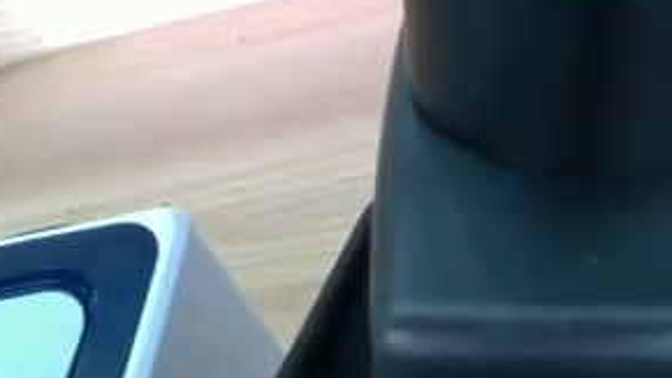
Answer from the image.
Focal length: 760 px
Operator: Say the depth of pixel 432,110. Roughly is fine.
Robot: 70 millimetres
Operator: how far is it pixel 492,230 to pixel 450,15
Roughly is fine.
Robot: 18 millimetres
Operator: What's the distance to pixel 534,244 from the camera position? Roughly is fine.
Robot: 59 millimetres
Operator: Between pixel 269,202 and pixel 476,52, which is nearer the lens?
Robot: pixel 476,52
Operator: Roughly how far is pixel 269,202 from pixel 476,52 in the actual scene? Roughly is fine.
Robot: 195 millimetres
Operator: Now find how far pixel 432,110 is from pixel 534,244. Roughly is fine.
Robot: 17 millimetres
